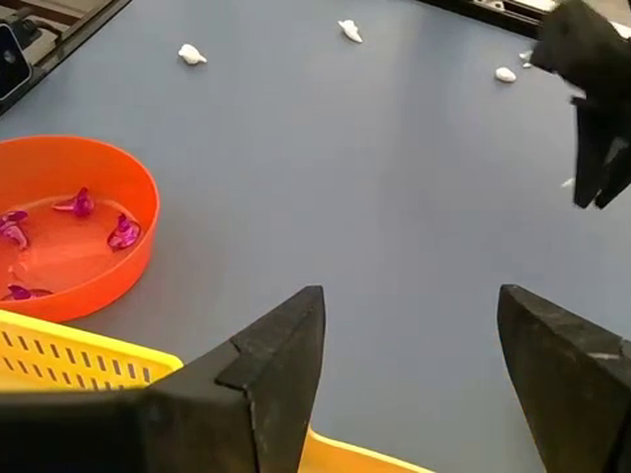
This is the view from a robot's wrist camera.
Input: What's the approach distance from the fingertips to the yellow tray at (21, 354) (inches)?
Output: 2.9 inches
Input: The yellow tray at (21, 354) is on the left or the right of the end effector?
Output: left
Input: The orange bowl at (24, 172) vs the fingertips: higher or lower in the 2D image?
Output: higher
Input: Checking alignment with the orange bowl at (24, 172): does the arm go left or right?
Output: left
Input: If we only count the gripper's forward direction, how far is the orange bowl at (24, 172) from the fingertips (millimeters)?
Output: 167 millimeters
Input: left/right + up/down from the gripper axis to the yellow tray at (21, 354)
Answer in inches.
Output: left 7.1 inches / down 2.8 inches
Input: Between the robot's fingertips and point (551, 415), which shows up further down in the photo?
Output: point (551, 415)
